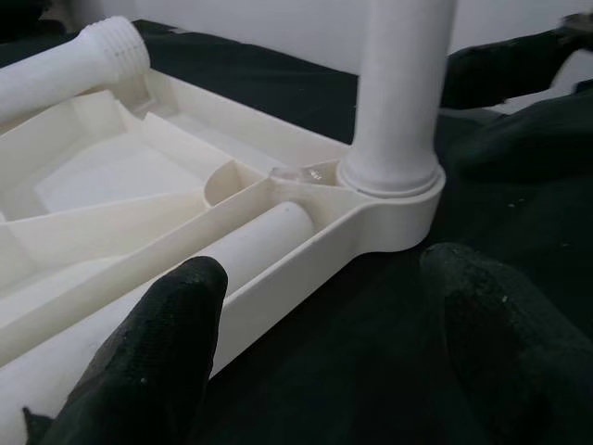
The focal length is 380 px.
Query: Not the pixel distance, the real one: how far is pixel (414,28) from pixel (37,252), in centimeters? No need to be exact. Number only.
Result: 23
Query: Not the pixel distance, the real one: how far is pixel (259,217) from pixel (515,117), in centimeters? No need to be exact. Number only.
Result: 13
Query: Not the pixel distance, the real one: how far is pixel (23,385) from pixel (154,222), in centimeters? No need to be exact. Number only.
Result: 11
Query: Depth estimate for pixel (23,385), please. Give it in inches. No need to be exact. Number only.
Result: 5
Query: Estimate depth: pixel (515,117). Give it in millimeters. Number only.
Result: 148
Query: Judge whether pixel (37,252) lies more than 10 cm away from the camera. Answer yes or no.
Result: Yes.
